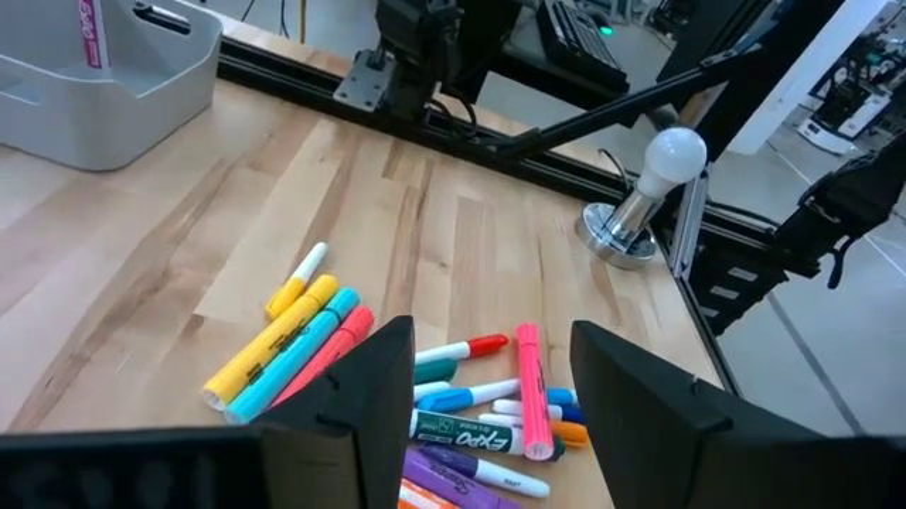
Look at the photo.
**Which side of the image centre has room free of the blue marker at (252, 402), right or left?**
right

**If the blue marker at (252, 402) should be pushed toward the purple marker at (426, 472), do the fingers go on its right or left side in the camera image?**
left

